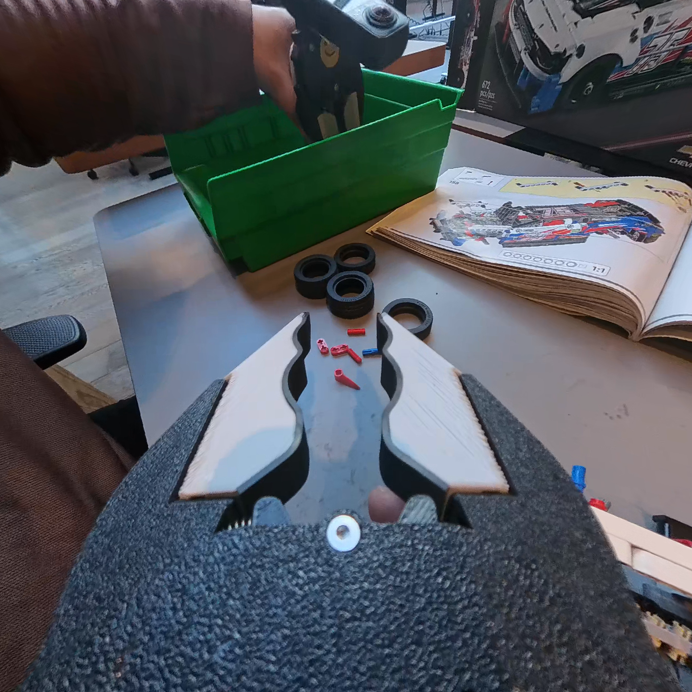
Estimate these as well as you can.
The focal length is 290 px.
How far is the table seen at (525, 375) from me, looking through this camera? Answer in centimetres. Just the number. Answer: 21.7
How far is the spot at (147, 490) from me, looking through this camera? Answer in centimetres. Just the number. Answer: 6.2
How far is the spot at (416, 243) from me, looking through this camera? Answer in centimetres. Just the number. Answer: 30.9
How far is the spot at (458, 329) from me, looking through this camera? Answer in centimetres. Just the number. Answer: 24.9
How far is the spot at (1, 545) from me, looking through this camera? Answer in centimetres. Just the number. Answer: 15.8
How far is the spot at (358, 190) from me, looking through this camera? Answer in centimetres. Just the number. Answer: 31.8
